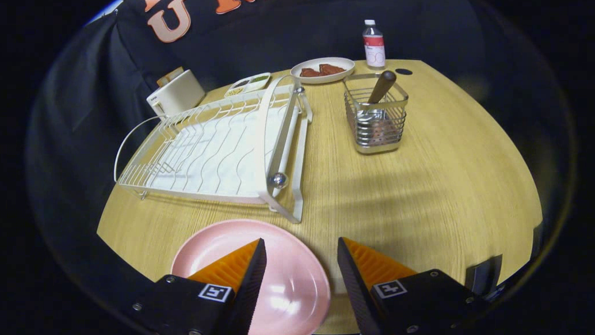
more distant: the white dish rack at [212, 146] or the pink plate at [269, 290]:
The white dish rack.
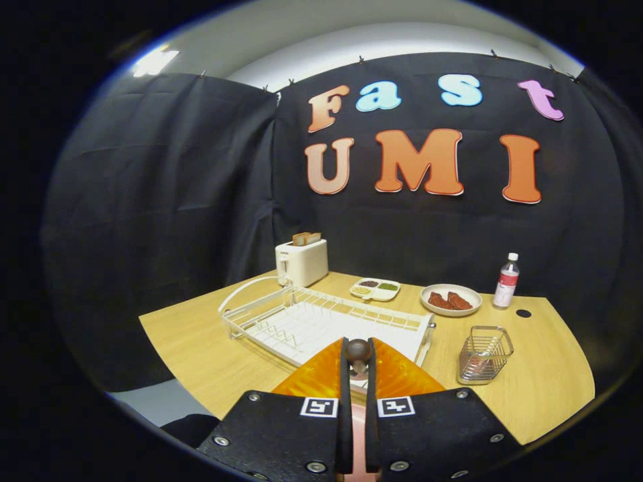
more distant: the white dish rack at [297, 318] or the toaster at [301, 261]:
The toaster.
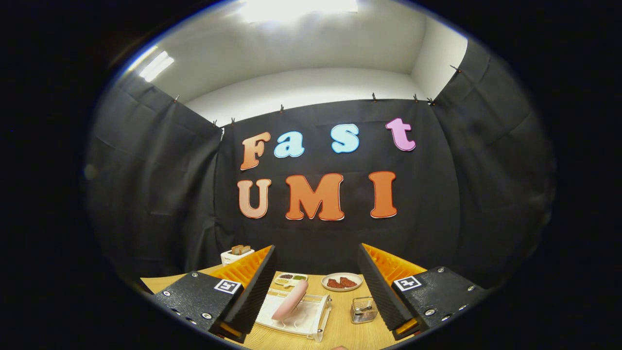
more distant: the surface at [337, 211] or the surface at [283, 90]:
The surface at [283, 90].
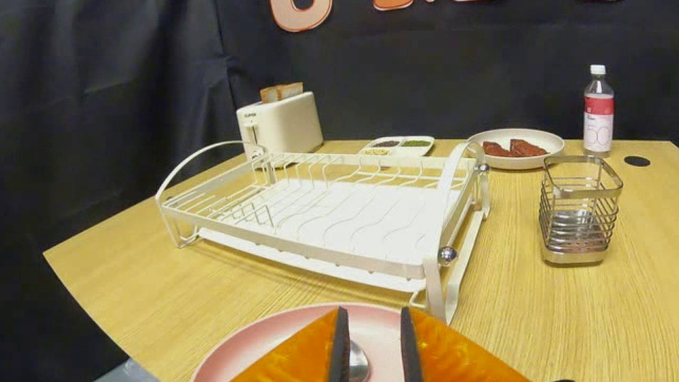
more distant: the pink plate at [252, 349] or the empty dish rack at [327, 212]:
The empty dish rack.
